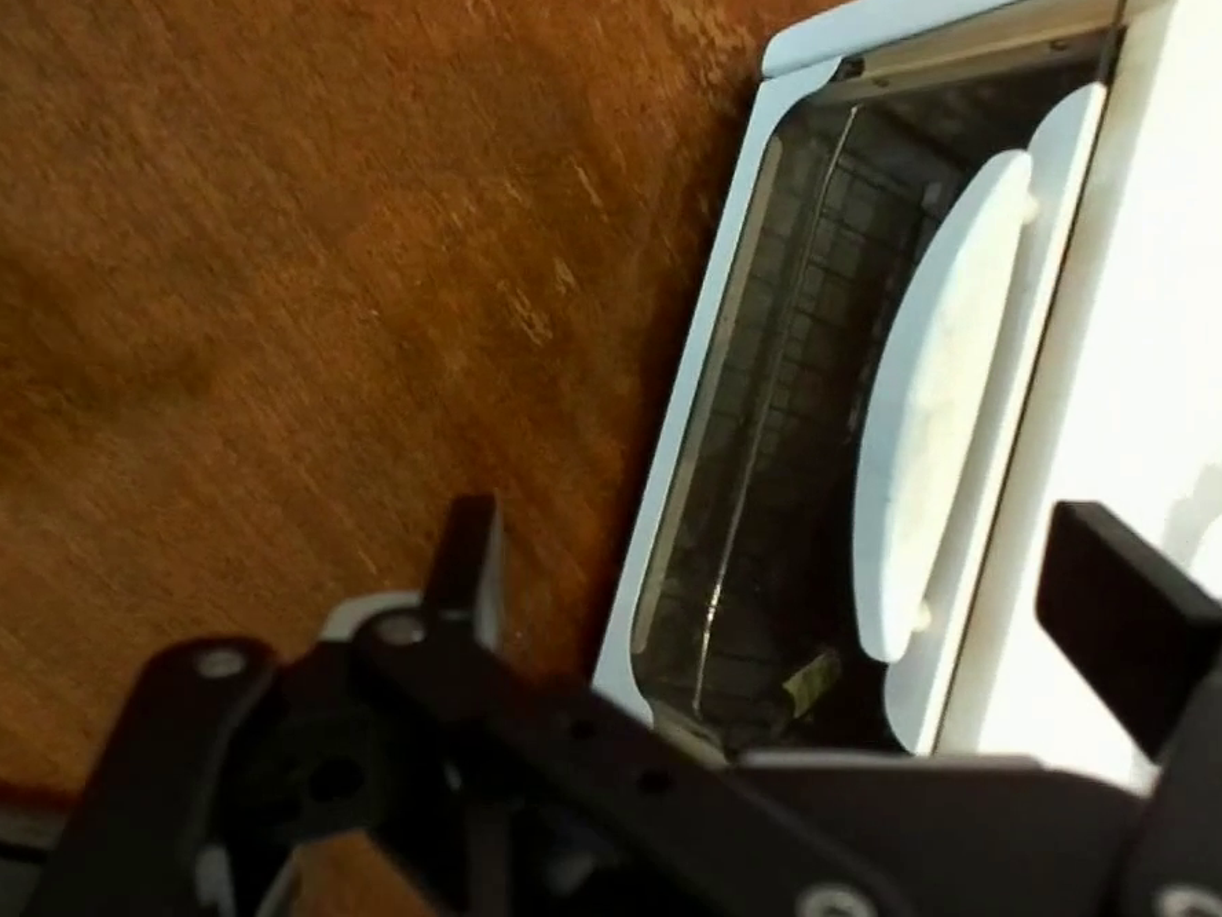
the pale curved handle at (933, 371) camera depth:
0.264 m
grip width for the pale curved handle at (933, 371):
0.028 m
the pale curved handle at (933, 371) length:
0.134 m
